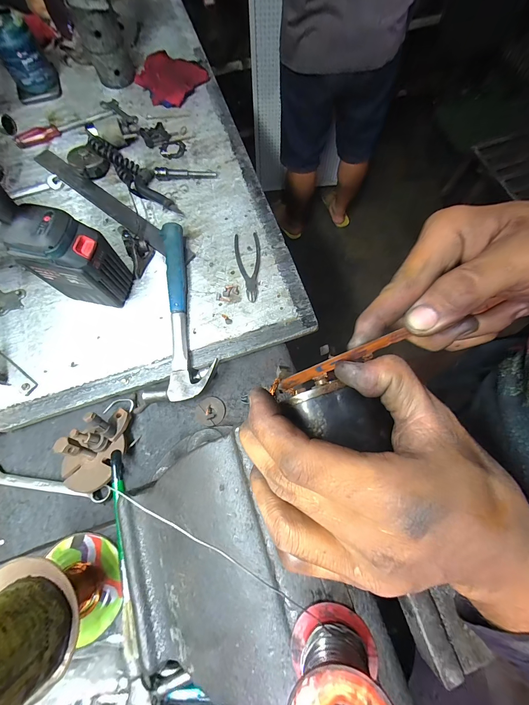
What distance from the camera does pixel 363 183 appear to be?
158.2cm

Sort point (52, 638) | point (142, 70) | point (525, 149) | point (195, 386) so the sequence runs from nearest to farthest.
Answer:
1. point (52, 638)
2. point (195, 386)
3. point (142, 70)
4. point (525, 149)

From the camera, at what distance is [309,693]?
137 mm

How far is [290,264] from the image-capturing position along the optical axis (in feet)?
1.82

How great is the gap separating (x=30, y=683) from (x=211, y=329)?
423mm

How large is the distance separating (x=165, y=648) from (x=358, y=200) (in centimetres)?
194.4

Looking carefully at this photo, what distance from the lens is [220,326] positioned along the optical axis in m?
0.51

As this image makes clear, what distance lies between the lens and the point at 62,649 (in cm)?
21.7

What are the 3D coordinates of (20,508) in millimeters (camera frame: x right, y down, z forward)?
(-403, 257, 463)

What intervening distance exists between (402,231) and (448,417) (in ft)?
7.05

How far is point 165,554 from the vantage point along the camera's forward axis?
0.25 m

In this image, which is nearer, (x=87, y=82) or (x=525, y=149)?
(x=87, y=82)

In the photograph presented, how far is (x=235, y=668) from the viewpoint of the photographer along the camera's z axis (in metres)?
0.20

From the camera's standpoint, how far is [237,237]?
0.56m

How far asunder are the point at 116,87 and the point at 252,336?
760mm

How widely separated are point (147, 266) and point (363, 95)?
3.534ft

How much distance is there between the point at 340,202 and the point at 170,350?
1.55 m

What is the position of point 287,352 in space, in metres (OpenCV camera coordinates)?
(0.044, 0.000, 0.531)

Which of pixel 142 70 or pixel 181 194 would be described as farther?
pixel 142 70

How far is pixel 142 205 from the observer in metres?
0.60

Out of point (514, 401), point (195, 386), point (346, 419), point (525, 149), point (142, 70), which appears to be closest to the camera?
point (346, 419)

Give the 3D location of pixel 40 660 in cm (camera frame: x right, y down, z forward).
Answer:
(-15.6, 21.5, 19.5)

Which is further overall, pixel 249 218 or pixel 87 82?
pixel 87 82
